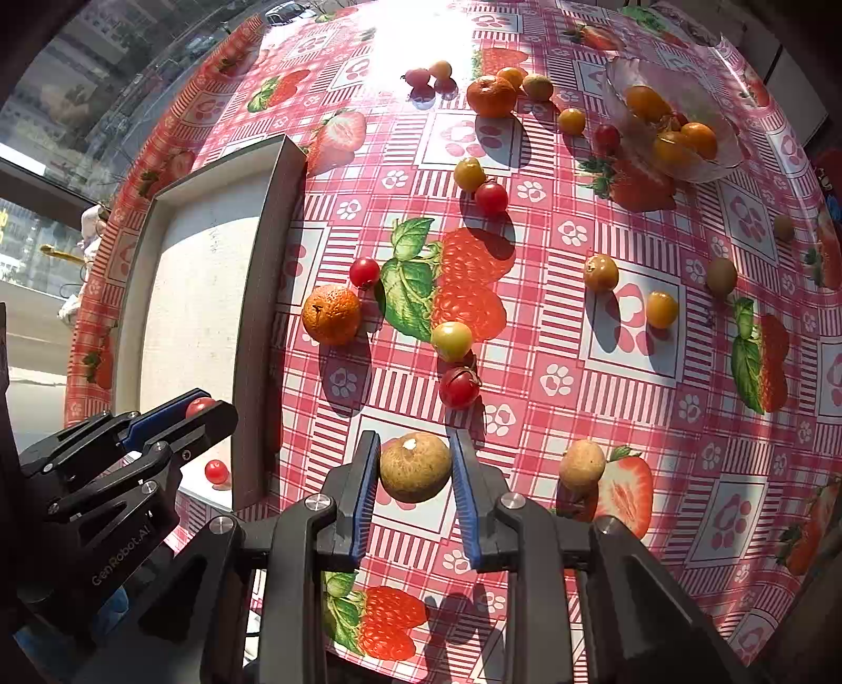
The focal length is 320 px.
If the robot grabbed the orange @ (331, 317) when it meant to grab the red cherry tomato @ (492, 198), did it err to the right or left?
left
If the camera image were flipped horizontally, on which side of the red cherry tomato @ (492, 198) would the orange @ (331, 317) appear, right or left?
right
